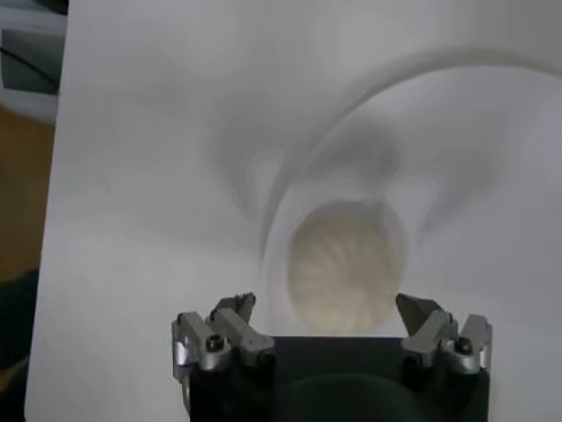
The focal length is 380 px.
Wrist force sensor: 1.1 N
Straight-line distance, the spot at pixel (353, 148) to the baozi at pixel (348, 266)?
0.089 meters
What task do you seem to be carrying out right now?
I seem to be picking up or placing a pale, round item with my gripper.
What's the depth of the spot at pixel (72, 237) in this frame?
0.306 meters
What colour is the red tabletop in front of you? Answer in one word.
White
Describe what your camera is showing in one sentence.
A two-fingered gripper is over a pale, round, bun-like item at the left side of a white plate on a white table.
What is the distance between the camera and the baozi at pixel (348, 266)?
0.284 meters
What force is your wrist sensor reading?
1.1 N
